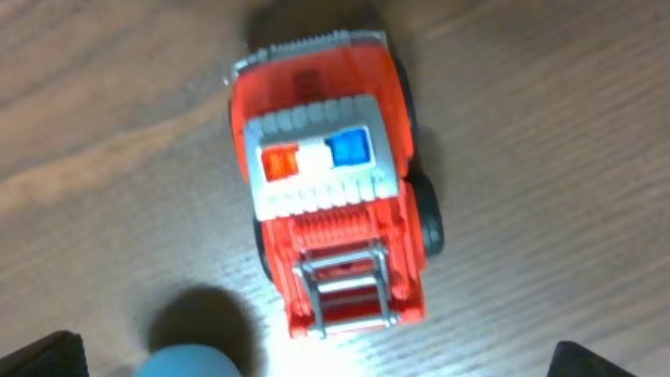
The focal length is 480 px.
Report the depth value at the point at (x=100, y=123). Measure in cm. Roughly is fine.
roughly 20 centimetres
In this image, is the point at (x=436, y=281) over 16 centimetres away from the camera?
yes
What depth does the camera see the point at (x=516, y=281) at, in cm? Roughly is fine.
roughly 21 centimetres
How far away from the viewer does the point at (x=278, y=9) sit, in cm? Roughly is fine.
roughly 19 centimetres
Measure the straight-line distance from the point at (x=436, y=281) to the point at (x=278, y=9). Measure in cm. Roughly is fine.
roughly 13 centimetres
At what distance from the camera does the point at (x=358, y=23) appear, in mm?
roughly 186 millimetres
